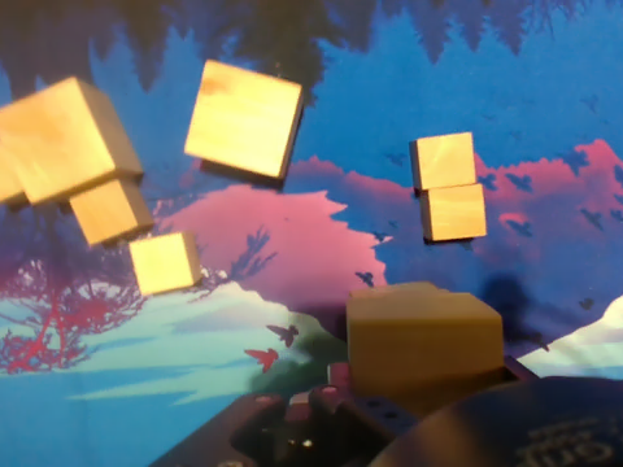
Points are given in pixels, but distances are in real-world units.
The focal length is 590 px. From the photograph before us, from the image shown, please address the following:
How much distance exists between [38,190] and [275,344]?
158mm

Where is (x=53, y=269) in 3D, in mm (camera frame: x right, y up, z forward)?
(-154, -21, 355)

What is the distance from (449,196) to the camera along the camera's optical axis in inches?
12.84

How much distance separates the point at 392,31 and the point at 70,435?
0.312 meters

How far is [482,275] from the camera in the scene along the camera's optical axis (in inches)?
14.09

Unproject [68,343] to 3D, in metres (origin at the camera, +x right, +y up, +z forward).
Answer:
(-0.147, -0.066, 0.358)

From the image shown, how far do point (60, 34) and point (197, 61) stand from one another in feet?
0.264

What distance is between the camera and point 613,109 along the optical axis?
0.352 m

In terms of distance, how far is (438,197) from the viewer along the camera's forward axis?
0.326 m

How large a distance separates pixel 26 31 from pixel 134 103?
73 mm

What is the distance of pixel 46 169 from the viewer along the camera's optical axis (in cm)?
30.4

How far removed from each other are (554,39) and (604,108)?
0.051 metres

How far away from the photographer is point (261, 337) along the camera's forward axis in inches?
14.13

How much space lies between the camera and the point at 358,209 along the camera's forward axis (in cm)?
35.5

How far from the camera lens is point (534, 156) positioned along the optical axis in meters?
0.353

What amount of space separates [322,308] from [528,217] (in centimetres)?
13.7

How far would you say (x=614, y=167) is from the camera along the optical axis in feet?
1.163

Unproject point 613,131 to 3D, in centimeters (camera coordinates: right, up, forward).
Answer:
(18.2, 6.2, 35.3)
